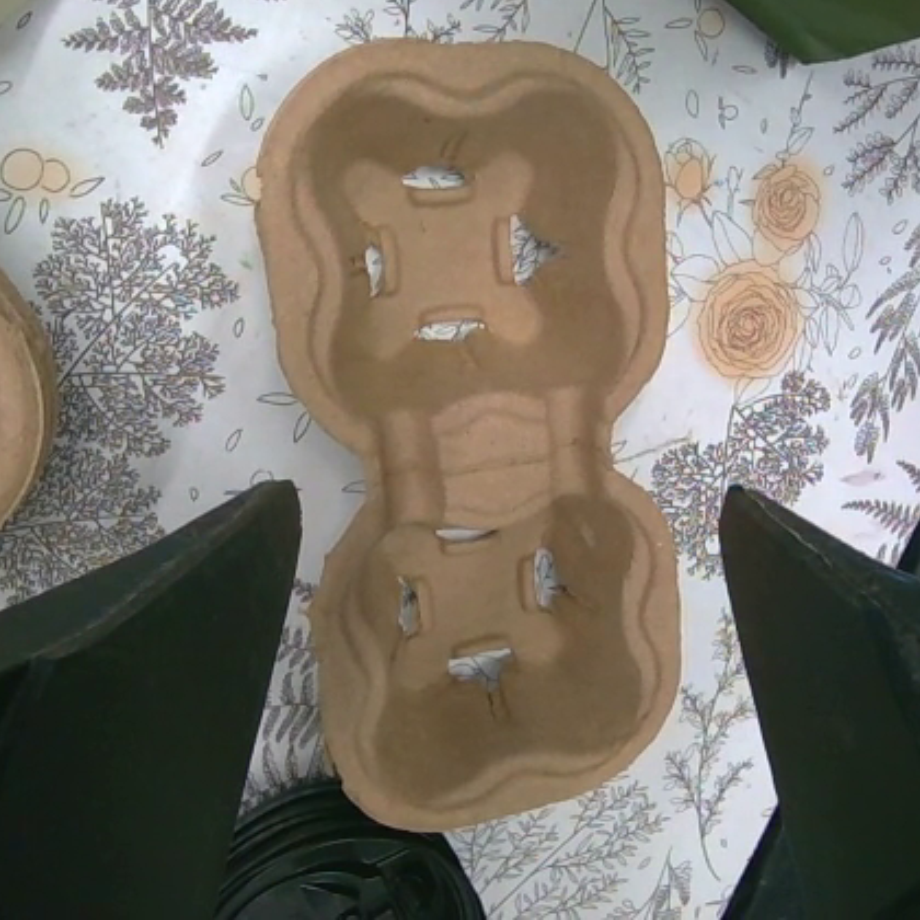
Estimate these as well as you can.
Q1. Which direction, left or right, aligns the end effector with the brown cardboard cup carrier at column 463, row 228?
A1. left

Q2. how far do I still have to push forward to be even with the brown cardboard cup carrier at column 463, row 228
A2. 124mm forward.

